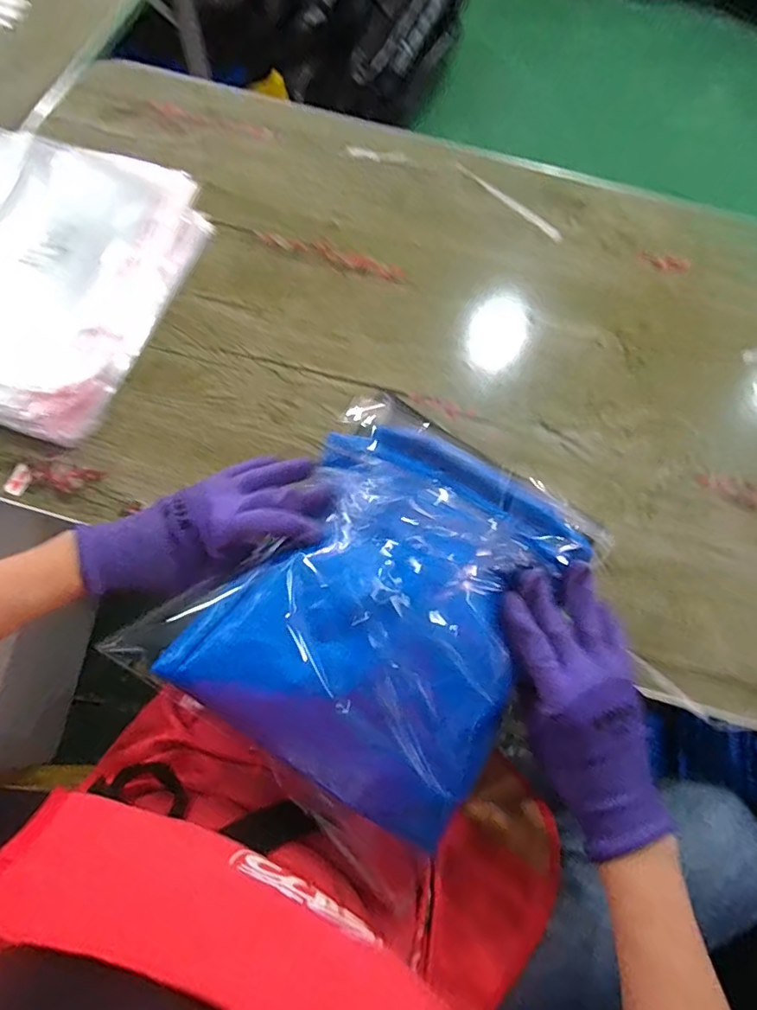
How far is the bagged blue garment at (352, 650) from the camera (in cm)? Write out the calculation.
Endpoints: (104, 639), (436, 847)
Actual size ~ 29.6 cm
Apparent size = sqrt((436 - 104)**2 + (847 - 639)**2) = 392 px
Focal length ~ 530 px
Distance = focal length * actual size / apparent size = 530 * 29.6 / 392 = 40.0 cm
